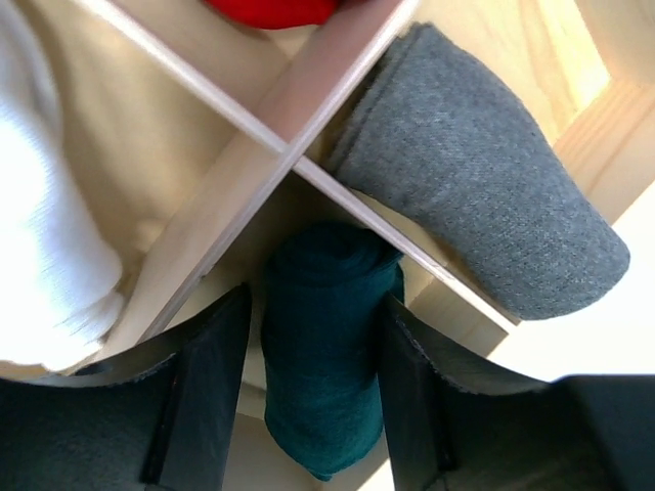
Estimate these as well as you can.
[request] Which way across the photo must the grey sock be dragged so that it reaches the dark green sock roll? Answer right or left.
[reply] left
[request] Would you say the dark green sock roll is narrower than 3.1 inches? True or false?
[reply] True
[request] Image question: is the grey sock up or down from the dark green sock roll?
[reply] up
